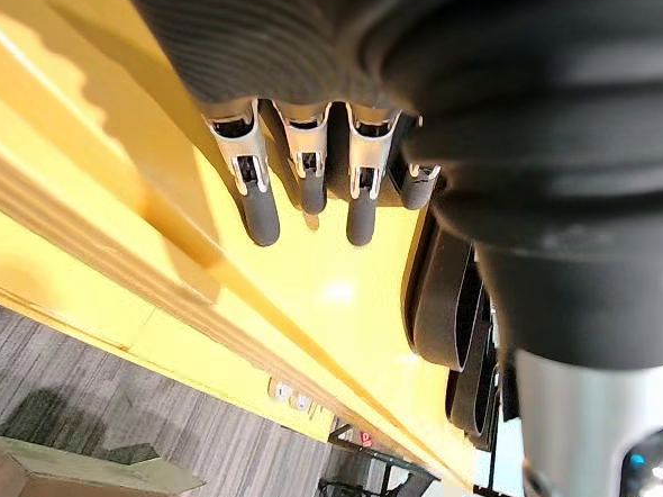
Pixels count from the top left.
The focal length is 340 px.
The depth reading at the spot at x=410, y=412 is 12.3 in.
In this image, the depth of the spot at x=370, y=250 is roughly 8.3 in.
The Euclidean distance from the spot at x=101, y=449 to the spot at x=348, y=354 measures 31.8 in.
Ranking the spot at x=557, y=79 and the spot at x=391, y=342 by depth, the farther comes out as the spot at x=391, y=342.
